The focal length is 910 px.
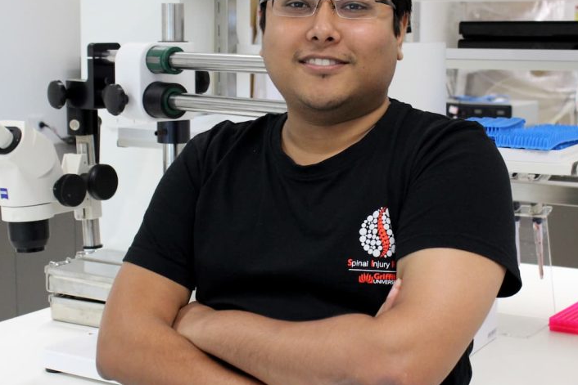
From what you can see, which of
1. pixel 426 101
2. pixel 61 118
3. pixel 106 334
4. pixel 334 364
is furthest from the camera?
pixel 61 118

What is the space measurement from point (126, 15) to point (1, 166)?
3.38 feet

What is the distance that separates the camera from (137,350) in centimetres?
133

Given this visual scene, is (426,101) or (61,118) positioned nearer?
(426,101)

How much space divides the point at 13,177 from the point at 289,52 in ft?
2.02

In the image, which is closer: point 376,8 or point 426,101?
point 376,8

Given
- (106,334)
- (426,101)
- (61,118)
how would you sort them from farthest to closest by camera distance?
1. (61,118)
2. (426,101)
3. (106,334)

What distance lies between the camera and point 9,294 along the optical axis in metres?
3.92

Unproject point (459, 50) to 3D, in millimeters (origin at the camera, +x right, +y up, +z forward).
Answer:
(452, 377, 2395)

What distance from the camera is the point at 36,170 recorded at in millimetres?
1695

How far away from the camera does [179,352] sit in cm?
130

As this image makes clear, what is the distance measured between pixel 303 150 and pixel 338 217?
0.18 meters

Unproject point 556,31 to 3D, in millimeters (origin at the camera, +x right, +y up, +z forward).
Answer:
(687, 415, 2310)

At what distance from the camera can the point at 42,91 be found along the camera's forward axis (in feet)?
15.6

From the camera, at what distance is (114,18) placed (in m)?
2.63

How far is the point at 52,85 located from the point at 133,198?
893 millimetres

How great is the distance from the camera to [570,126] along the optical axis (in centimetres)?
206

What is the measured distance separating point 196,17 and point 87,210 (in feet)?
3.10

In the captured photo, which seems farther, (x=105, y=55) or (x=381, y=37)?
(x=105, y=55)

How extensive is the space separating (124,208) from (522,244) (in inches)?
44.7

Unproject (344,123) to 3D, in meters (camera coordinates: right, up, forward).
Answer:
(0.09, 0.11, 1.40)

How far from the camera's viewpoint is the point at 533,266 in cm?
253

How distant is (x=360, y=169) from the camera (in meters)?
1.32
